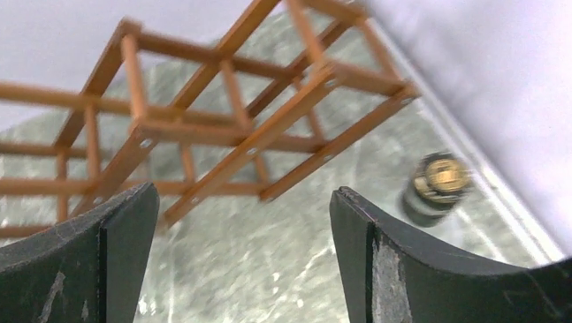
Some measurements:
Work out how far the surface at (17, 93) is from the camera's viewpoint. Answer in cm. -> About 35.4 centimetres.
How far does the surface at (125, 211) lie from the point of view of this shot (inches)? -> About 4.5 inches.
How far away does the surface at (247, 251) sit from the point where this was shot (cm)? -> About 47.8 centimetres.
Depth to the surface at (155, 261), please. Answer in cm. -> About 48.0 centimetres.
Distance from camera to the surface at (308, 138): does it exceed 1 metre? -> No.
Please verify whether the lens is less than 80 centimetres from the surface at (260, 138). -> Yes.
